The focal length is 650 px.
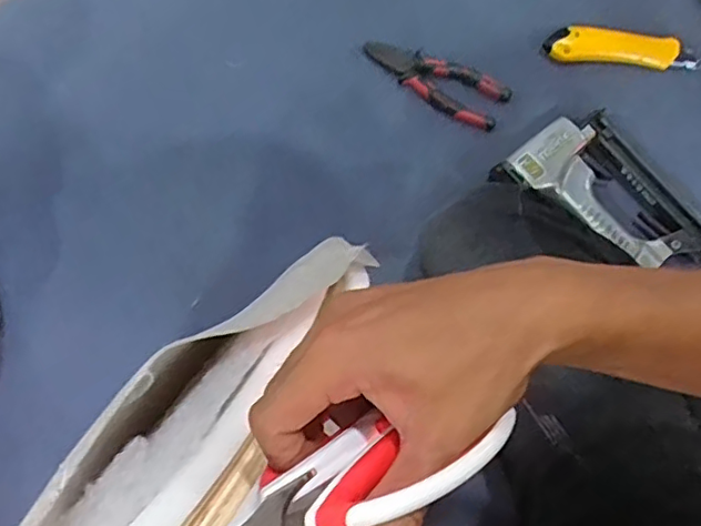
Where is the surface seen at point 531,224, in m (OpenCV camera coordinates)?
(0.140, -0.030, 0.501)

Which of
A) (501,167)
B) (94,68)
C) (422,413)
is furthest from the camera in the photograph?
(94,68)

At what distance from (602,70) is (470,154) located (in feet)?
0.57

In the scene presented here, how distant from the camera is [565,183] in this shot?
0.61m

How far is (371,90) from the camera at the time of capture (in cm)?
66.9

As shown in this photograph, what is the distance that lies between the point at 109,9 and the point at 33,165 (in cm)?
19.5

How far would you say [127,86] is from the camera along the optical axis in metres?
0.67

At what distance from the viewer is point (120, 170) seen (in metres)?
0.64

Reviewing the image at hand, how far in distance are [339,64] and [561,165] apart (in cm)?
25.1

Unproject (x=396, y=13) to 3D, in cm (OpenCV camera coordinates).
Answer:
(4.9, -26.3, 68.7)

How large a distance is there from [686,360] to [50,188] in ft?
1.90

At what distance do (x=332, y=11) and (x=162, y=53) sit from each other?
18.9 cm

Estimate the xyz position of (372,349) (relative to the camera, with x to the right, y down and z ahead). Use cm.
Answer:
(0.8, 3.3, 25.0)

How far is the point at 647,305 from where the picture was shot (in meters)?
0.26

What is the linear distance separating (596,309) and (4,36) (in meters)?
0.67

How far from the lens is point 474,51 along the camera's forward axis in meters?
0.66

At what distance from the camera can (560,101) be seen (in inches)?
25.82

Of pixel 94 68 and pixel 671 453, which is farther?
pixel 94 68

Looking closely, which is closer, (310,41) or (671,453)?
(671,453)

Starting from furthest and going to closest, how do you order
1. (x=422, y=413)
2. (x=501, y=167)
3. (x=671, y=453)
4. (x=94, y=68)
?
(x=94, y=68) > (x=501, y=167) > (x=671, y=453) > (x=422, y=413)

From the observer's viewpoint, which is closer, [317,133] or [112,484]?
[112,484]

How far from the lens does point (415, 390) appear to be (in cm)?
24.8

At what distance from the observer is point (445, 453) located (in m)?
0.24
